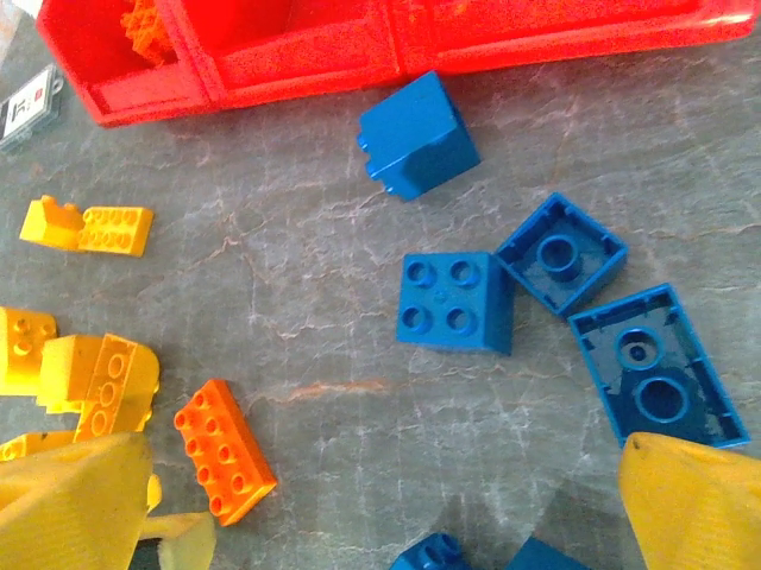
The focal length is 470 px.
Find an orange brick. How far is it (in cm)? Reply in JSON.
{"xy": [224, 451], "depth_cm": 22.3}
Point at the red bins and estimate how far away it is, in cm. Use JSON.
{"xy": [297, 54], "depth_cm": 22.0}
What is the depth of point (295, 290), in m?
0.239
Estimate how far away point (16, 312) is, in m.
0.319
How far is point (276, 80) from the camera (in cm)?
23.2
